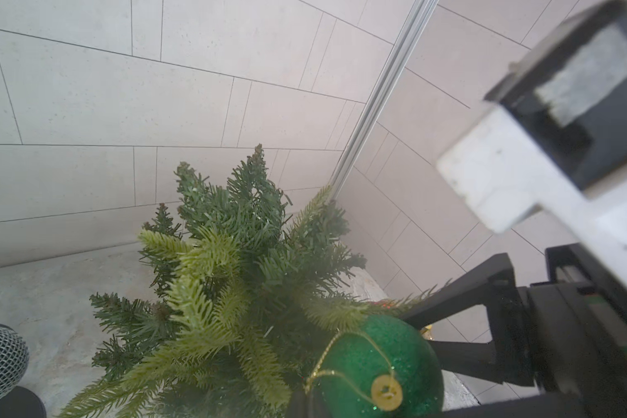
how wide the yellow disc at pixel (386, 388) is?
Options: 25 millimeters | 13 millimeters
Answer: 13 millimeters
How far from the camera would you say the green bauble at pixel (352, 358) is?
Options: 130 millimeters | 62 millimeters
Answer: 130 millimeters
What's the camera depth reading for the yellow disc at pixel (386, 388)?
Options: 117 millimeters | 181 millimeters
Answer: 117 millimeters
